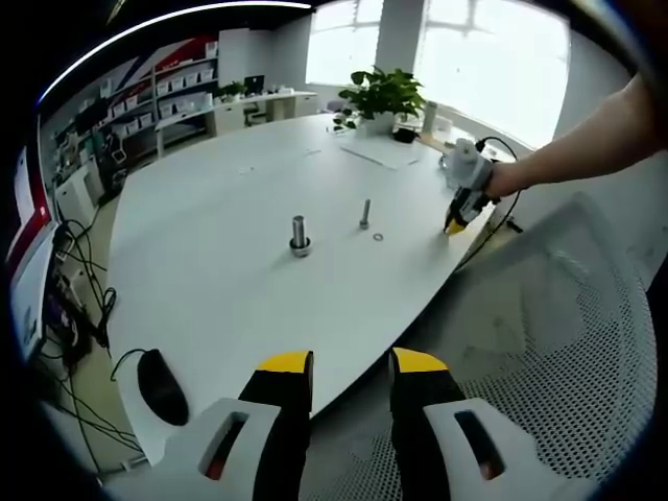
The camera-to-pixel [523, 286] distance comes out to 23 centimetres.
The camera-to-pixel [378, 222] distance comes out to 45 centimetres.
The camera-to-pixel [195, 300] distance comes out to 28 centimetres.
